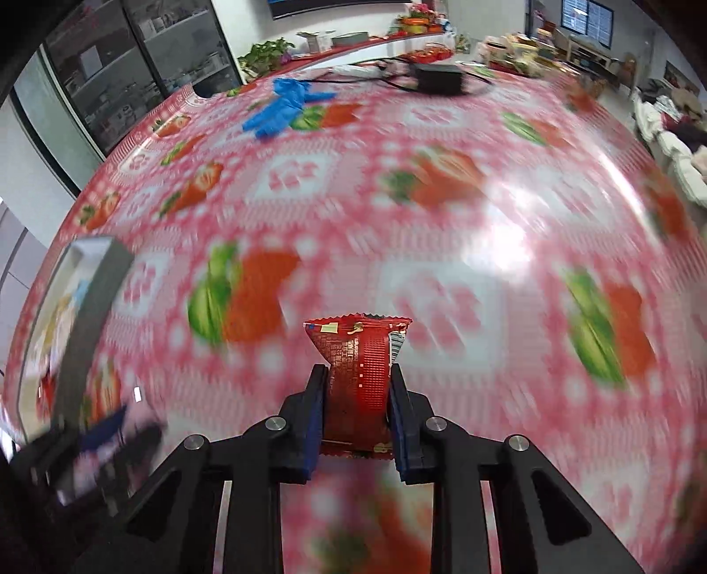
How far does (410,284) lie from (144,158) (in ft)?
1.766

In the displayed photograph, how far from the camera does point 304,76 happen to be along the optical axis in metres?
0.376

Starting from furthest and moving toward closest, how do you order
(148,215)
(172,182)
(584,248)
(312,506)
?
1. (172,182)
2. (148,215)
3. (584,248)
4. (312,506)

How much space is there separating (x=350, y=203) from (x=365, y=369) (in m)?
0.131

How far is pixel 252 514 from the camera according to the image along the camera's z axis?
0.136 ft

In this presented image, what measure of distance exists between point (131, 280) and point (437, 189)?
0.937 ft

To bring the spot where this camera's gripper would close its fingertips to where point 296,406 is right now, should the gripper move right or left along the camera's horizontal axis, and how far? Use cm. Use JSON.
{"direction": "left", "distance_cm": 2.1}

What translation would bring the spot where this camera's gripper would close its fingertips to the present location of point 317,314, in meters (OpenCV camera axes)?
(-0.023, -0.029, 0.022)

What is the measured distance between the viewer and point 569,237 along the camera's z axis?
0.150 metres

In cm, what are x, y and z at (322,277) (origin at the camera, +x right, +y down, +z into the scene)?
(-2.0, -1.4, 16.2)

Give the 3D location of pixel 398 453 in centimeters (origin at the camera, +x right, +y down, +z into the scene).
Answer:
(1.2, 4.4, 6.9)

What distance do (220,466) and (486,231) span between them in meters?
0.186

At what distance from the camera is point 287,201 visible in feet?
0.660

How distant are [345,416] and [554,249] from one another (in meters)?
0.167

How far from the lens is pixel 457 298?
5.64 inches

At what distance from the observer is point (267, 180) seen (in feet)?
0.724

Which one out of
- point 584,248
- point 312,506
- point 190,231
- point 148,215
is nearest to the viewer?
point 312,506

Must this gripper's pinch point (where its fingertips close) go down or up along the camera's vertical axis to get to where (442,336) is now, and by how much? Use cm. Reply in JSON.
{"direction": "up", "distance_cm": 1.8}

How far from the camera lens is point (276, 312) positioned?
156 mm

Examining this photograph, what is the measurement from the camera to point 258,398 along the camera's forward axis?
134 millimetres

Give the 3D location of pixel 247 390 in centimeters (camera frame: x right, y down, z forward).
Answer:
(-6.0, 5.0, 13.7)

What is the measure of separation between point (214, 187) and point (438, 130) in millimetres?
235

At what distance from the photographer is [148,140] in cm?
34.8

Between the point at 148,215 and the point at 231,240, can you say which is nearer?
the point at 231,240

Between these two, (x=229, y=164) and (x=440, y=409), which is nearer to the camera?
(x=440, y=409)

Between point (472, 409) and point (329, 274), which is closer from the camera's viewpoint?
point (472, 409)

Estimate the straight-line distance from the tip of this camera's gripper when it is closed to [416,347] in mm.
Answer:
32
